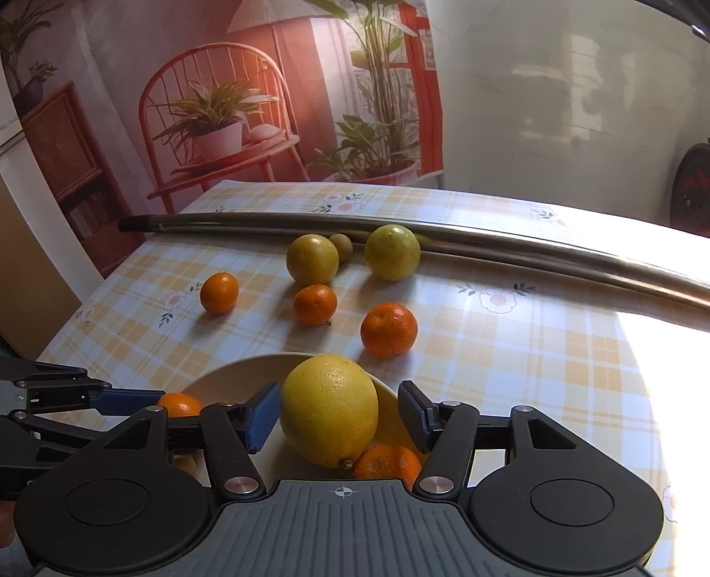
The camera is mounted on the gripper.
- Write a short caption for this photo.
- A robot gripper reaches toward a big yellow fruit in a bowl on a sunlit table.
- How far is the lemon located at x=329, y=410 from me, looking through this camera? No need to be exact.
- About 15 centimeters.
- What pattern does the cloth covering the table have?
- Pale plaid with flowers
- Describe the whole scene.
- A black gripper with blue parts is held over a bowl containing a large yellow fruit and some orange ones. More orange and greenish round fruits sit on a plaid, floral tablecloth in front of a long metal pole. Behind the table is a picture of a room with a chair and potted plants, next to a plain pale surface.
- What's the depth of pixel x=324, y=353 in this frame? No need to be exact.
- Pixel x=324, y=353 sits about 25 centimeters away.
